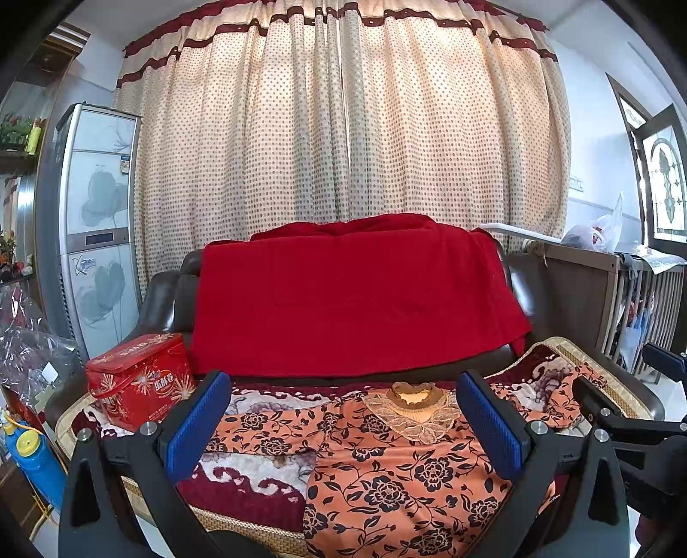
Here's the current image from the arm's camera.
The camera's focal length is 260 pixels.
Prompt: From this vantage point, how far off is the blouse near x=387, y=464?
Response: Around 15.7 in

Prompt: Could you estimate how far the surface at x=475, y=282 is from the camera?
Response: Around 32.3 in

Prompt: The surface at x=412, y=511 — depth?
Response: Around 12.0 in

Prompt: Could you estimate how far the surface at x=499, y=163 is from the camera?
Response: Around 38.9 in

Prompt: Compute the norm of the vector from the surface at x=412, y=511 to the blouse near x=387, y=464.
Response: Around 4.2 in

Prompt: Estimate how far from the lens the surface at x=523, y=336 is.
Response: Around 30.0 in

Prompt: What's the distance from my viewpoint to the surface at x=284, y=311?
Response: Around 33.9 in

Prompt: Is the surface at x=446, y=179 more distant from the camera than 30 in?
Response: Yes

